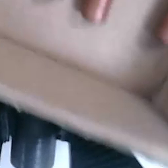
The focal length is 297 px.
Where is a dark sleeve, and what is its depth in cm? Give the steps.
Location: (34, 157)
Endpoints: (12, 140), (55, 149)
Span in pixels = sqrt((55 - 12)^2 + (149 - 140)^2) = 44 px
Actual span ≈ 1.8 cm
Depth = focal length * actual span / span in pixels = 297 * 1.8 / 44 = 12.2 cm
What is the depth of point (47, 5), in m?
0.111
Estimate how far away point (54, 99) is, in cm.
8.6
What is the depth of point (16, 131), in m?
0.121
